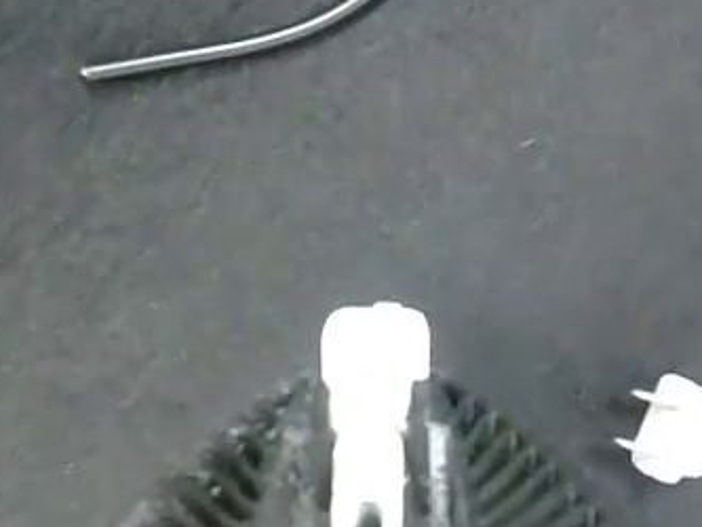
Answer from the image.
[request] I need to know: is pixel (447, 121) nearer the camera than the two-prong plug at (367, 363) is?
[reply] No
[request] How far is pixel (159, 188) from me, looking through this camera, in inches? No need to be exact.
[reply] 7 in.
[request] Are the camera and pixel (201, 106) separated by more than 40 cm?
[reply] No
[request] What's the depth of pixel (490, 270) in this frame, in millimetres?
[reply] I'd say 205 mm.
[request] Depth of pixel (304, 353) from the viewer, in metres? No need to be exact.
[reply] Depth: 0.20 m.
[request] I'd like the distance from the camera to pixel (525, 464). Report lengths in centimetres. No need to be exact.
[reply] Maybe 11 cm.
